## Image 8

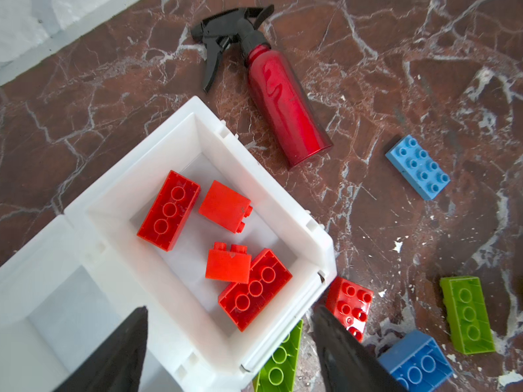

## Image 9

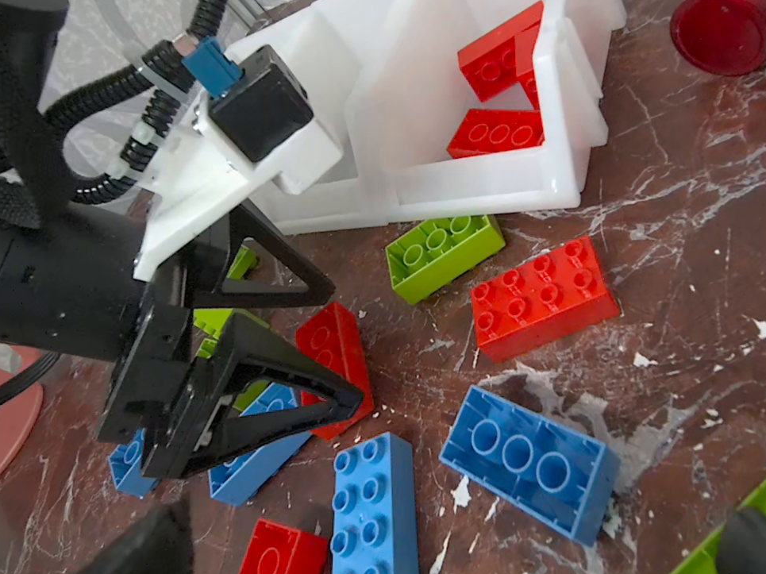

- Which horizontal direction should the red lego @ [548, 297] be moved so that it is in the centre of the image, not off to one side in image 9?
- Left
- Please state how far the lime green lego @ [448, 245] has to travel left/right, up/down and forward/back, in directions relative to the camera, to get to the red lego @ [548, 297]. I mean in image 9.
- Right by 1.8 inches, down by 0.8 inches, back by 2.2 inches
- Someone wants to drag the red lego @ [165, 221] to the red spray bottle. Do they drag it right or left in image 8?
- Right
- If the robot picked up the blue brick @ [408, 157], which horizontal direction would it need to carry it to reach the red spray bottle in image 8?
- Left
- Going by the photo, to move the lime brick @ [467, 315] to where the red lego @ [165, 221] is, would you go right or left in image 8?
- Left
